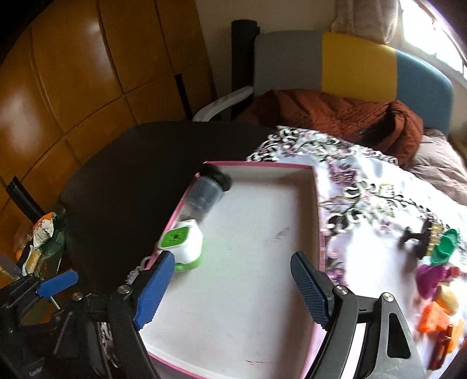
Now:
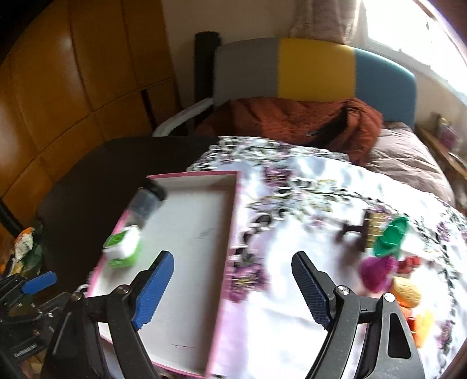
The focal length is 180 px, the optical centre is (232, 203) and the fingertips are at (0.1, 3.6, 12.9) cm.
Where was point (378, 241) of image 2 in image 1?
[435, 250]
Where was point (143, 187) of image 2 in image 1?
[200, 174]
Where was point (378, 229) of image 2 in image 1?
[436, 239]
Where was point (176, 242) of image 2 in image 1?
[247, 243]
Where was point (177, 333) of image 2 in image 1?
[251, 348]
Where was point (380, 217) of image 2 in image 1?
[438, 228]
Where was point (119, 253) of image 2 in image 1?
[182, 257]
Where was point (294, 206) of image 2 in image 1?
[364, 209]
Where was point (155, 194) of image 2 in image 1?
[218, 182]
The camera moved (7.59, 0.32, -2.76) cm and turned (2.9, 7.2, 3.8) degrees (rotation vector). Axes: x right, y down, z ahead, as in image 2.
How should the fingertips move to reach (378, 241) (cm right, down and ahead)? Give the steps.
In image 1: (435, 250)
Lens distortion: too large to triangulate
Depth by eye ≈ 17.1 cm
Right of the camera ≈ 18.8 cm
Down from the camera ≈ 4.9 cm
From the fingertips = (right, down, depth) - fingertips = (18.8, 4.9, 17.1) - (0.1, 3.6, 12.9) = (18.7, 1.3, 4.2) cm
Between the fingers? no
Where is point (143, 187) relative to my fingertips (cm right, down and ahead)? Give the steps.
In image 1: (200, 174)
Lens distortion: too large to triangulate
Depth by eye ≈ 27.7 cm
Right of the camera ≈ -15.1 cm
Down from the camera ≈ -2.9 cm
From the fingertips = (right, down, depth) - fingertips = (-15.1, -2.9, 27.7) - (0.1, 3.6, 12.9) = (-15.2, -6.5, 14.8) cm
Between the fingers? no
